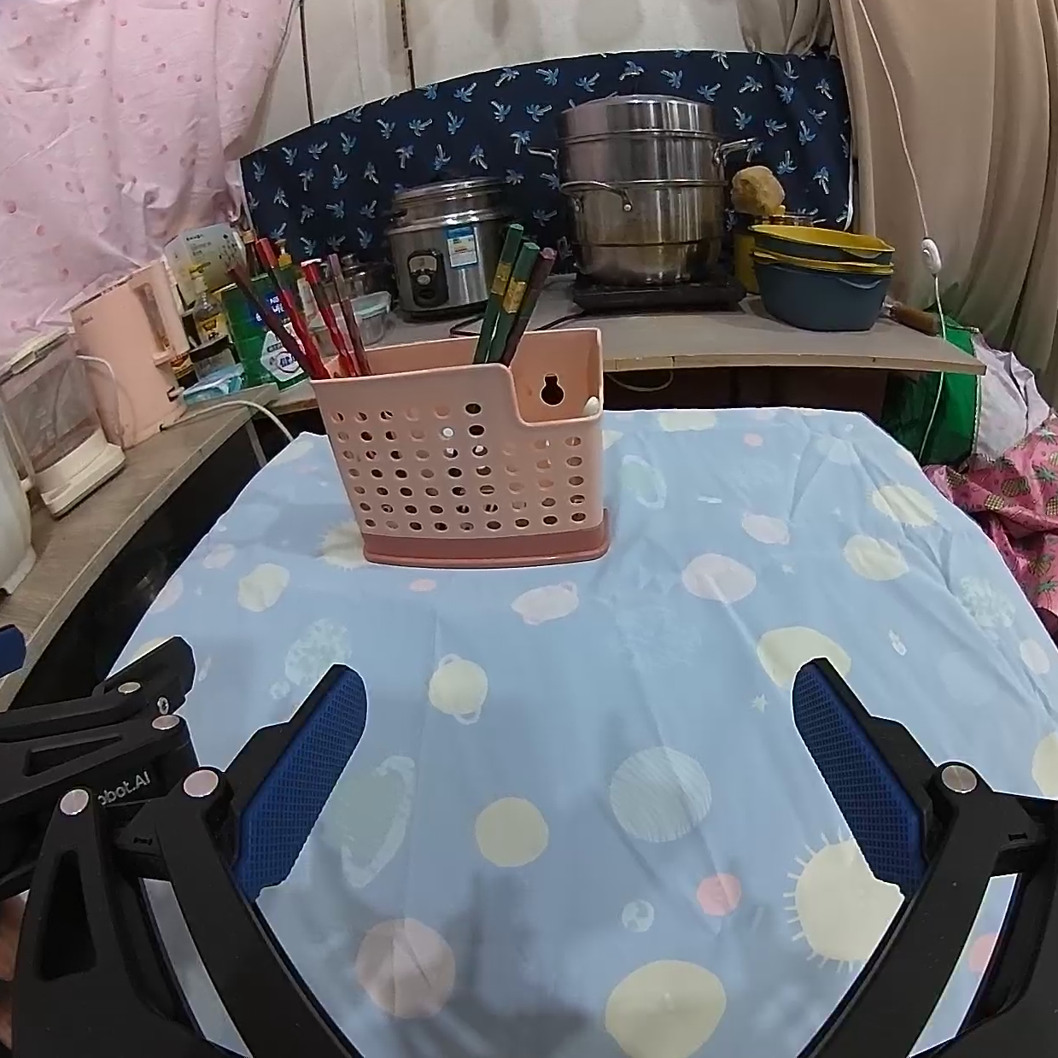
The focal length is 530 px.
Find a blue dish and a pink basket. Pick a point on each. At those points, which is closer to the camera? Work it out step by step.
Blue dish: at (798, 296), depth ≈ 68.3 cm
Pink basket: at (466, 466), depth ≈ 32.3 cm
Comparison: 32.3 < 68.3
Answer: pink basket
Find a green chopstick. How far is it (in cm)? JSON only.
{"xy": [514, 235], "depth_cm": 23.5}
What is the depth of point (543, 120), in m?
0.89
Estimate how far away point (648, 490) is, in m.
0.42
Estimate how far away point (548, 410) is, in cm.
36.1
